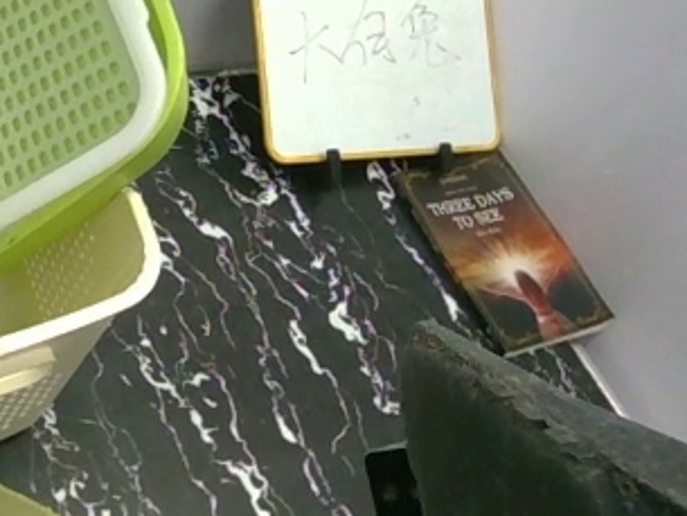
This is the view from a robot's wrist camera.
Given the point at x=194, y=420 and the point at x=16, y=46, return the one farther from the camera.
Answer:
The point at x=194, y=420 is the farther one.
Can you tell how far the point at x=366, y=233 is from the camera?
Answer:
96 cm.
How far is the point at x=140, y=514 from where the picture was taken?
Answer:
68 cm or so.
I want the depth gap: how far behind the point at x=417, y=442 is the point at x=275, y=5?
Answer:
The point at x=275, y=5 is farther by 77 cm.
Depth of the point at x=431, y=70 from the viewer?
Answer:
Around 104 cm.
